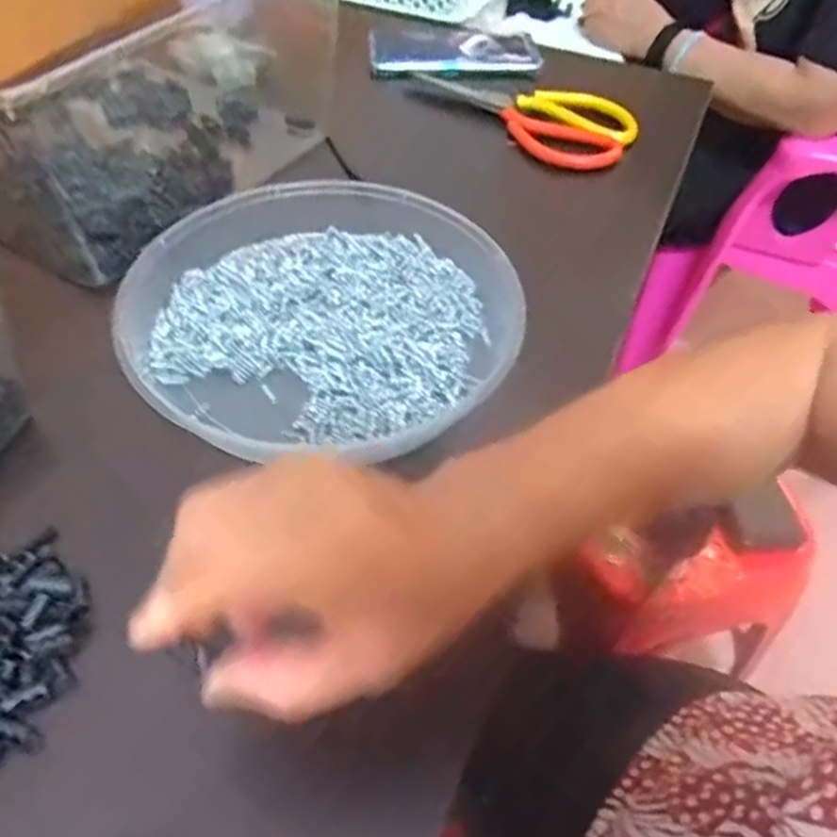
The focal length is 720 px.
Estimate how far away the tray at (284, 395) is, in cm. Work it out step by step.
Opposite edges: (111, 320), (526, 320)
Real size ≈ 26.1 cm
Size in the image = 526 − 111 = 415 px
Distance from the camera = focal length × real size ÷ size in the image = 720 × 26.1 ÷ 415 = 45.3 cm
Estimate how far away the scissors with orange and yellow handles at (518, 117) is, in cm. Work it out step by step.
Opposite edges: (415, 83), (626, 108)
Real size ≈ 18.8 cm
Size in the image = √((626 − 415)² + (108 − 83)²) = 212 px
Distance from the camera = focal length × real size ÷ size in the image = 720 × 18.8 ÷ 212 = 63.8 cm
